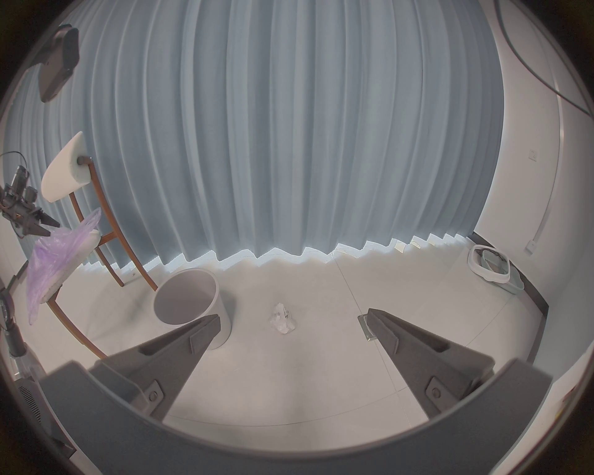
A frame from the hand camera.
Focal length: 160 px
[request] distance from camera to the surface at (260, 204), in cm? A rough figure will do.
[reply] 74 cm
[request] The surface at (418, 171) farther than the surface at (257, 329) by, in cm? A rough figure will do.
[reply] 14 cm
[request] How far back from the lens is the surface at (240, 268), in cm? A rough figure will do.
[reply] 85 cm
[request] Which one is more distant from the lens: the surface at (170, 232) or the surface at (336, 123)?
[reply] the surface at (170, 232)
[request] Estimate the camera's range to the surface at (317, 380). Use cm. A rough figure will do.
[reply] 41 cm
